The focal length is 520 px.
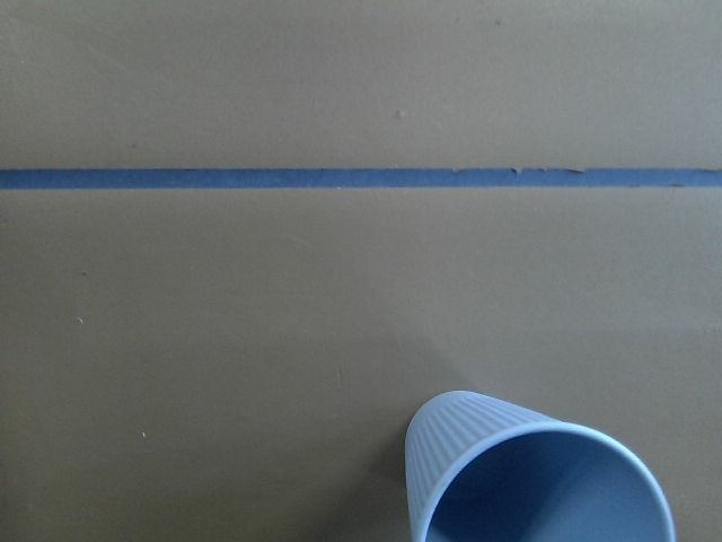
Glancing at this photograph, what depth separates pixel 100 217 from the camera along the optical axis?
258mm

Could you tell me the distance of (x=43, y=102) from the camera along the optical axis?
257 mm

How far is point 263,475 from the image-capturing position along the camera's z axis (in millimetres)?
262

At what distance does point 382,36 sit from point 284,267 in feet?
0.420

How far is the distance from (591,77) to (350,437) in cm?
22.5

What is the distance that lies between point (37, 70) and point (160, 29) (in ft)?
0.207

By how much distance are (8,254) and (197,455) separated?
13.5 centimetres

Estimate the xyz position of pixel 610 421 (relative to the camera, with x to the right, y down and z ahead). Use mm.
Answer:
(130, 77, 274)

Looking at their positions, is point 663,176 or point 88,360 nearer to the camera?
point 88,360

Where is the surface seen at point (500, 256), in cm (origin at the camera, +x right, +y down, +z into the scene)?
(7.2, -0.9, 27.1)

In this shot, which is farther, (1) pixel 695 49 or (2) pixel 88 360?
(1) pixel 695 49

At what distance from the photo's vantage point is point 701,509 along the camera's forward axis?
27.7 cm

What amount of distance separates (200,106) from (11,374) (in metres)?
0.160

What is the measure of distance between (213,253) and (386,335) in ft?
0.315

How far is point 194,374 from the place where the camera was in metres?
0.260

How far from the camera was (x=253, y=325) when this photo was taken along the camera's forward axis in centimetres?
26.3

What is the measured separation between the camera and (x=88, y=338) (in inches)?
10.12

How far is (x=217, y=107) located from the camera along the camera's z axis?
10.33 inches

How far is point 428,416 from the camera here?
24.6cm

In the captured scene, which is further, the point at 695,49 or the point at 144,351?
the point at 695,49

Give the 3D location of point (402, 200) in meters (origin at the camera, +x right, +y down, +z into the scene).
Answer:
(0.021, -0.038, 0.268)
